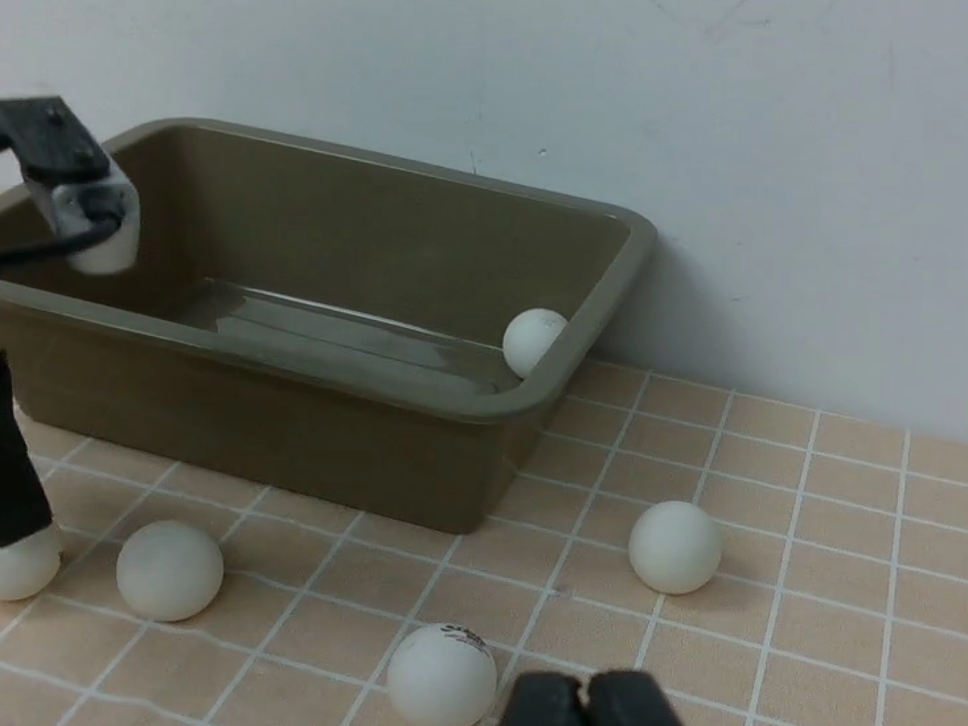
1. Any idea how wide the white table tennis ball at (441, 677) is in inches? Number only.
1.5
